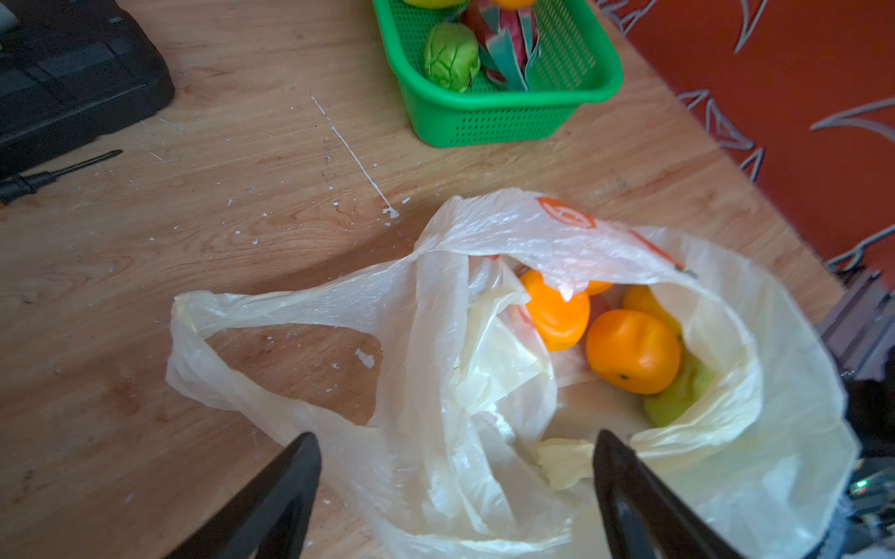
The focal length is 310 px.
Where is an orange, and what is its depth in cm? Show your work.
Position in the image: (632, 348)
Opposite edges: (618, 386), (648, 314)
Span in pixels = √((648 - 618)² + (386 - 314)²) = 78 px
Actual span ≈ 6.8 cm
Distance = focal length × actual span / span in pixels = 310 × 6.8 / 78 = 27.0 cm
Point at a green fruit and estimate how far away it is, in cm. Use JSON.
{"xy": [666, 404], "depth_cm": 27.9}
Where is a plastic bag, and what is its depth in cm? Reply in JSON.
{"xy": [492, 408], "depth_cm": 27.9}
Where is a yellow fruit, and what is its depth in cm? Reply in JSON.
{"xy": [641, 301], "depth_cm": 30.7}
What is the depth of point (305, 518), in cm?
8.8
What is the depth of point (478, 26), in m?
0.384
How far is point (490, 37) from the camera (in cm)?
37.6
